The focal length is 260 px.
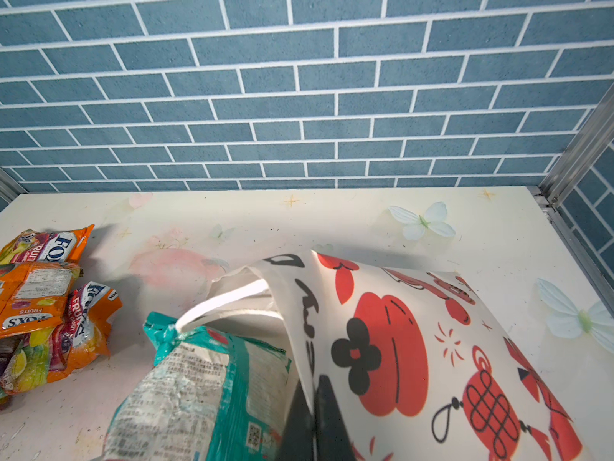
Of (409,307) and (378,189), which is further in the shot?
(378,189)

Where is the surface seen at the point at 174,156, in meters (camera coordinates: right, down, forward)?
(-0.275, -0.141, 0.548)

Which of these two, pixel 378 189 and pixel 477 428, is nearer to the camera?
pixel 477 428

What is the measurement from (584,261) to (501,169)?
197 mm

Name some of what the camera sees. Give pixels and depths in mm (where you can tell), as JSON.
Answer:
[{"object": "teal packet", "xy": [195, 379]}, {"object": "orange candy bags", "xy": [16, 296], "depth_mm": 337}]

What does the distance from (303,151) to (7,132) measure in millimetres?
591

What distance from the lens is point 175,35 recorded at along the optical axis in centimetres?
39.5

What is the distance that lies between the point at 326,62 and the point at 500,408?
426mm

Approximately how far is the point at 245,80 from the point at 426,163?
0.36 meters

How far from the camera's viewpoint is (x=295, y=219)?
49.8 cm

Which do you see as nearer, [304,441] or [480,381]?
[304,441]

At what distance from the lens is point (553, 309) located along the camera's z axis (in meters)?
0.35

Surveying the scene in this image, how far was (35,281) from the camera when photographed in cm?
36.1

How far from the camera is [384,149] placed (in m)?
0.49

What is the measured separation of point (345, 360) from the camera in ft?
0.37

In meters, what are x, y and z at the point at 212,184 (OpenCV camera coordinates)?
(-0.214, -0.094, 0.596)

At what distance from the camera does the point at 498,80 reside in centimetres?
39.8

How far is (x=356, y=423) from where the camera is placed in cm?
9.7
